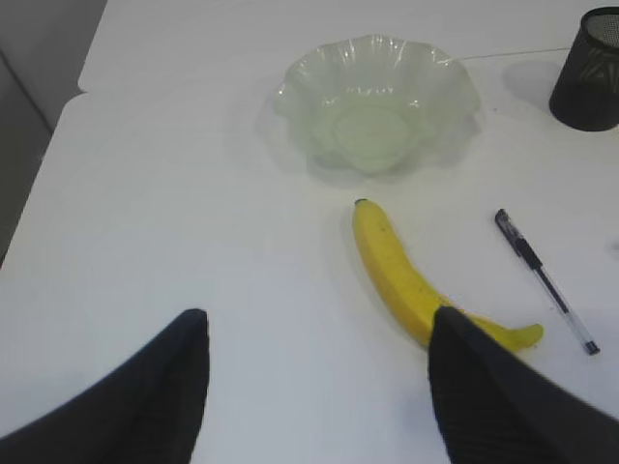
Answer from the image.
Estimate the camera's range to the plate. Answer in m. Answer: 0.551 meters
Does the width of the plate exceed 0.34 meters? Answer: nope
Find the depth of the banana. Answer in m. Answer: 0.397 meters
